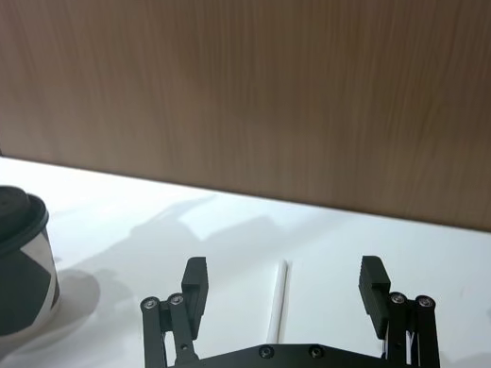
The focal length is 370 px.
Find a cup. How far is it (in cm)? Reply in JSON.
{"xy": [0, 259], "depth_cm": 24.9}
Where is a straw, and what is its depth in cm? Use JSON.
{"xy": [279, 298], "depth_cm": 32.6}
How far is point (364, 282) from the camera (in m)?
0.17
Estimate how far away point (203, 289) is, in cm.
16.1
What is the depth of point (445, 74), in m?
0.34
